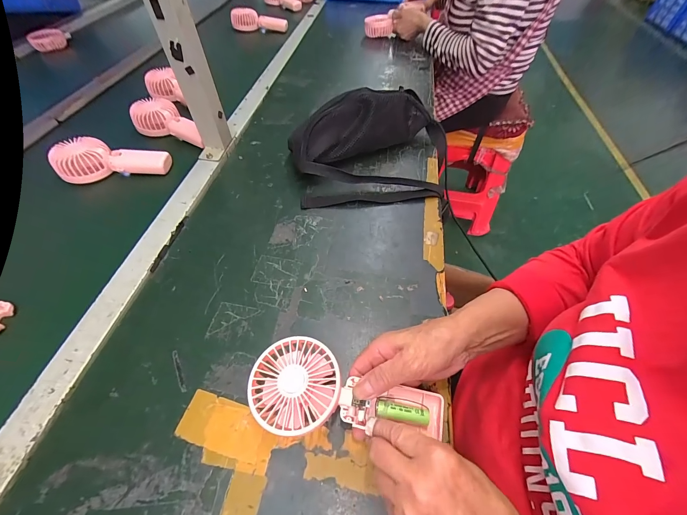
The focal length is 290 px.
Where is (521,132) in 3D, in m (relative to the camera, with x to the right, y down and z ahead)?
(0.610, -0.430, 0.996)

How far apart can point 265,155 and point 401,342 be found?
0.436m

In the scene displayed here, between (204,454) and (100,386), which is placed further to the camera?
(100,386)

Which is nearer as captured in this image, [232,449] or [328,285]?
[232,449]

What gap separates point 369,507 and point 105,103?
84.8 centimetres

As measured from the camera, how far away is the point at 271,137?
57.7 centimetres

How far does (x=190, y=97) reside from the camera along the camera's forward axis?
0.464m

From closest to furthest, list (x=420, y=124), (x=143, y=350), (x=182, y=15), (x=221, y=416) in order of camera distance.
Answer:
(x=221, y=416), (x=143, y=350), (x=182, y=15), (x=420, y=124)

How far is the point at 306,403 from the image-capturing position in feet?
0.870

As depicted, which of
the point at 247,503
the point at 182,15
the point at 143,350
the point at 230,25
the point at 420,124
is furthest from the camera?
the point at 230,25

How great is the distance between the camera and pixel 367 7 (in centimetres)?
103.3

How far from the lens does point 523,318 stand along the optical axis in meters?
0.300

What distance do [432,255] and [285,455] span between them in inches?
11.77

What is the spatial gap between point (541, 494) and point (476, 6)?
0.990 meters

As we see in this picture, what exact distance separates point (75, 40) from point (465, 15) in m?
1.062

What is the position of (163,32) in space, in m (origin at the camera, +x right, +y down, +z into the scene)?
(-0.241, -0.302, 0.390)

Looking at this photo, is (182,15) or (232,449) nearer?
(232,449)

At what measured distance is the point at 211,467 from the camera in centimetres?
27.3

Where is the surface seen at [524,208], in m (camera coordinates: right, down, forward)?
(0.892, -0.243, 1.435)

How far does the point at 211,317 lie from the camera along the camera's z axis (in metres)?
0.361

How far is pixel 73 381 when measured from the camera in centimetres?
31.1

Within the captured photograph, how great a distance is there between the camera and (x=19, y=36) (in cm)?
74.6

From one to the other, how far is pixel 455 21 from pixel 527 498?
3.258 ft
